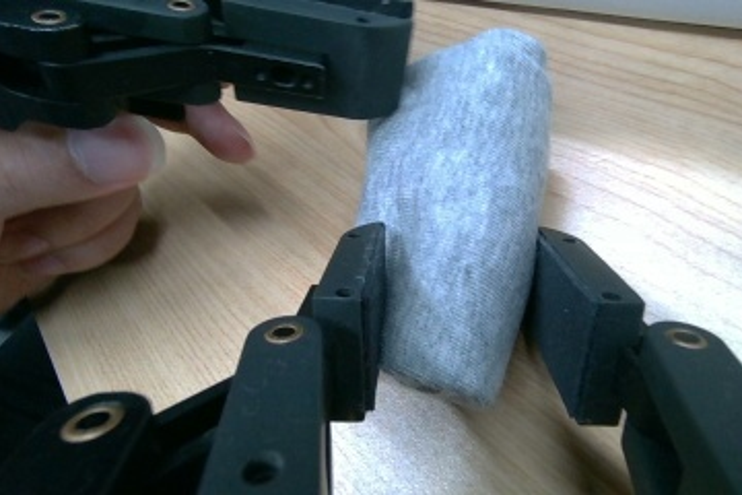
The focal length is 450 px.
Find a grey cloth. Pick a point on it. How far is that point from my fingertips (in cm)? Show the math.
Where the fingertips would meet: pixel (454, 281), depth: about 11.2 cm
Grey cloth: pixel (458, 149), depth: about 8.9 cm
Ahead = object depth - fingertip depth = 8.9 - 11.2 = -2.3 cm
Right of the fingertips: about -0.1 cm
Down from the fingertips: about -2.8 cm
Distance = sqrt(ahead^2 + right^2 + down^2) = sqrt((-2.3)^2 + (-0.1)^2 + (-2.8)^2) = 3.6 cm
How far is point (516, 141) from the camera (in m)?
0.089
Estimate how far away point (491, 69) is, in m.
0.090
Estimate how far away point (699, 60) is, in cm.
12.7
